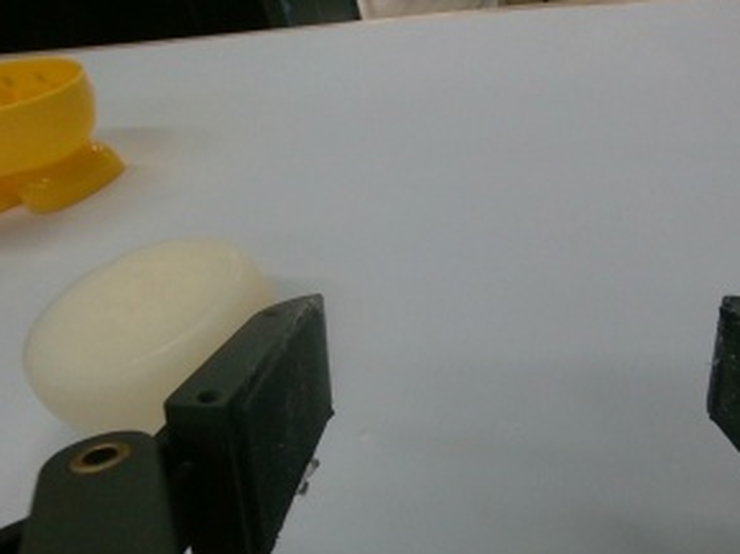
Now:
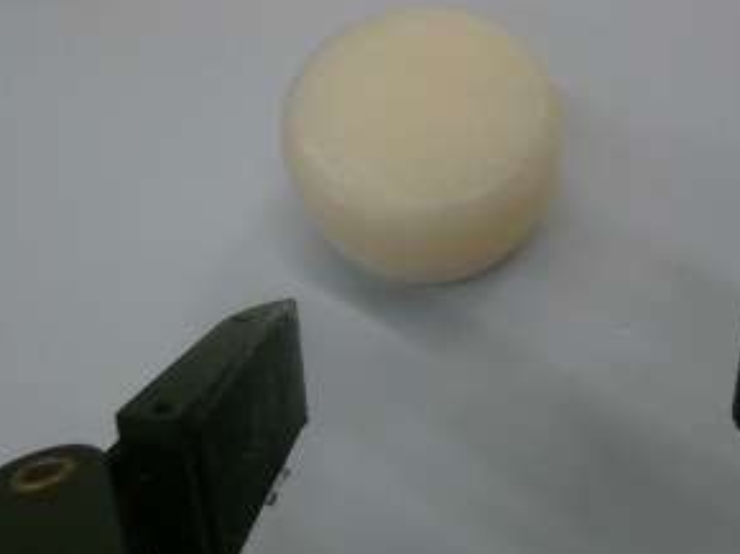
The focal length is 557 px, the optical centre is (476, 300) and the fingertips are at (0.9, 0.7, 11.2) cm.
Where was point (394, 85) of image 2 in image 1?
[117, 295]
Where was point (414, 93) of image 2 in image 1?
[132, 295]
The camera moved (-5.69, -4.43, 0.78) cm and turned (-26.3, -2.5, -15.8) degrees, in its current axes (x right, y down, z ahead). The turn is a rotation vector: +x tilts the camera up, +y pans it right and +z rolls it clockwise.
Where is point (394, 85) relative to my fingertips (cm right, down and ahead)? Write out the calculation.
In image 1: (117, 295)
Lens distortion: small
Without the rotation = (117, 295) rotated by (26.3, 2.5, 15.8) degrees = (150, -89)
Shift in x = 150 - 394 = -244 px
Pixels from centre = 150 - 476 = -326 px
Depth = (focal length · move right - pixels from centre · move ahead) / shift = (557 · (-5.69) - (-326) · 0.78) / (-244) = (-3169.33 - (-254.28)) / (-244) = -2915.05 / (-244) = 11.9 cm
Right of the camera = (x - centre x) · depth / focal length = (394 - 476) · 11.9 / 557 = -1.8 cm
Down from the camera = (y - centre y) · depth / focal length = (85 - 300) · 11.9 / 557 = -4.6 cm
From the fingertips = (right, down, depth) - fingertips = (-1.8, -4.6, 11.9) - (0.9, 0.7, 11.2) = (-2.7, -5.3, 0.7) cm
Is that point where the fingertips would close? no
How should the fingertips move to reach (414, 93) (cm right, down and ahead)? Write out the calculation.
In image 1: (132, 295)
Lens distortion: small
Without the rotation = (132, 295) rotated by (26.3, 2.5, 15.8) degrees = (167, -85)
Shift in x = 167 - 414 = -247 px
Pixels from centre = 167 - 476 = -309 px
Depth = (focal length · move right - pixels from centre · move ahead) / shift = (557 · (-5.69) - (-309) · 0.78) / (-247) = (-3169.33 - (-241.02)) / (-247) = -2928.31 / (-247) = 11.9 cm
Right of the camera = (x - centre x) · depth / focal length = (414 - 476) · 11.9 / 557 = -1.3 cm
Down from the camera = (y - centre y) · depth / focal length = (93 - 300) · 11.9 / 557 = -4.4 cm
From the fingertips = (right, down, depth) - fingertips = (-1.3, -4.4, 11.9) - (0.9, 0.7, 11.2) = (-2.2, -5.1, 0.7) cm
Is that point where the fingertips would close? no
